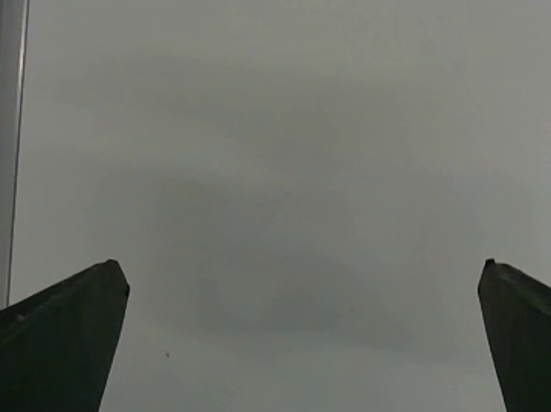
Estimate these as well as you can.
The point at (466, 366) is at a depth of 0.260 metres.
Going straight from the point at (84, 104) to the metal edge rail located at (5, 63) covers 0.076 metres.
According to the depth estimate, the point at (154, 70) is 0.309 metres from the camera.
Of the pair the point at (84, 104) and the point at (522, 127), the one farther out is the point at (84, 104).
